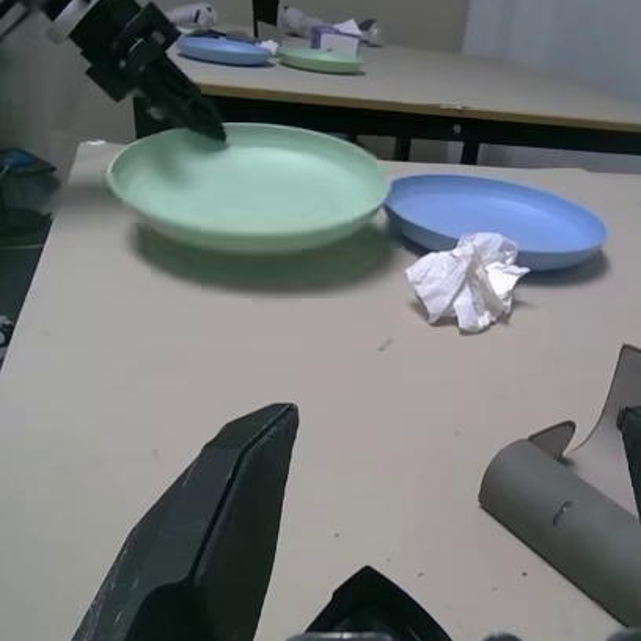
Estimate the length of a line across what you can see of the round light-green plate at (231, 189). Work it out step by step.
True size ≈ 19.0 cm
Edge pixels: (112, 189), (387, 189)
Size in pixels = 387 − 112 = 275 px
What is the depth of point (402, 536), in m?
0.224
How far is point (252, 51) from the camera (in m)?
1.119
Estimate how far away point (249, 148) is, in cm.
51.9
